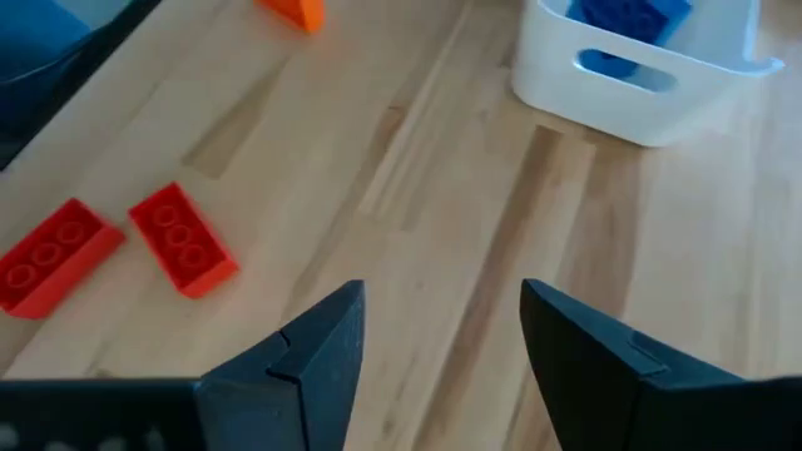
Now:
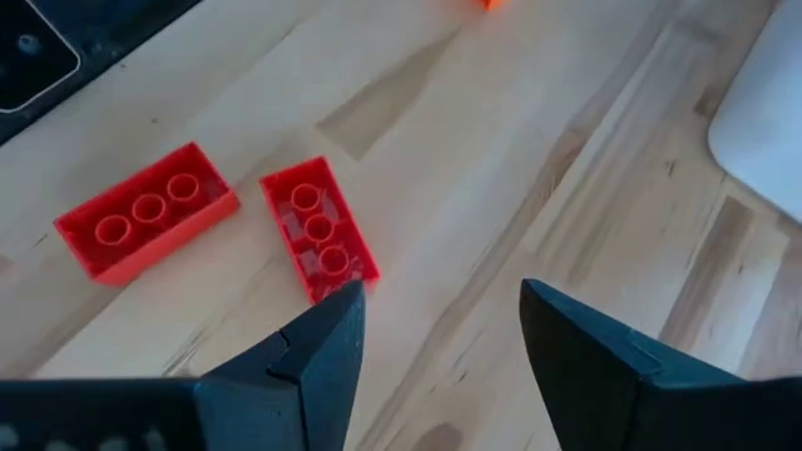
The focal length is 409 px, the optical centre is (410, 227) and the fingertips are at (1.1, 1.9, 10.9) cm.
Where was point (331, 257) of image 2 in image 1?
[191, 255]
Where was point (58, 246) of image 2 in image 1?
out of view
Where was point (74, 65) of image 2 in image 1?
out of view
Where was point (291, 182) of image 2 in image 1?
[152, 207]
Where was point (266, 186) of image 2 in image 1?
[132, 215]
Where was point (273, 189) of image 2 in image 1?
[139, 216]
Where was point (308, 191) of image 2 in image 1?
[167, 210]
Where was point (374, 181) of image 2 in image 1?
[230, 192]
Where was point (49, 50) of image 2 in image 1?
out of view
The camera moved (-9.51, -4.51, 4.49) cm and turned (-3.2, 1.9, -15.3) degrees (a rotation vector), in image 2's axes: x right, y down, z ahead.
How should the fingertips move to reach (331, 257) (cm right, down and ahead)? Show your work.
Same point in image 1: (191, 255)
Lens distortion: small
With the camera's turn undone = (191, 255) rotated by (3.2, -1.9, 15.3) degrees = (176, 171)
Shift in x = 176 - 331 = -155 px
Pixels from centre = 176 - 410 = -234 px
Depth = (focal length × move right - pixels from centre × move ahead) / shift = (409 × (-9.51) - (-234) × 4.49) / (-155) = (-3889.59 - (-1050.66)) / (-155) = -2838.93 / (-155) = 18.3 cm
Right of the camera = (x - centre x) × depth / focal length = (331 - 410) × 18.3 / 409 = -3.5 cm
Down from the camera = (y - centre y) × depth / focal length = (257 - 227) × 18.3 / 409 = 1.3 cm
Offset = (right, down, depth) - fingertips = (-3.5, 1.3, 18.3) - (1.1, 1.9, 10.9) = (-4.6, -0.6, 7.4) cm
Would the fingertips close on that exact spot? no
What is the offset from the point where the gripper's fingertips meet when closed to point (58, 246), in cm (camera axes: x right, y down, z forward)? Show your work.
Same point in image 1: out of view, so can't triangulate
Depth ≈ 18.3 cm
Right of the camera ≈ -16.0 cm
Down from the camera ≈ 0.9 cm
Offset = (right, down, depth) - fingertips = (-16.0, 0.9, 18.3) - (1.1, 1.9, 10.9) = (-17.1, -1.0, 7.4) cm
Would the fingertips close on that exact spot? no
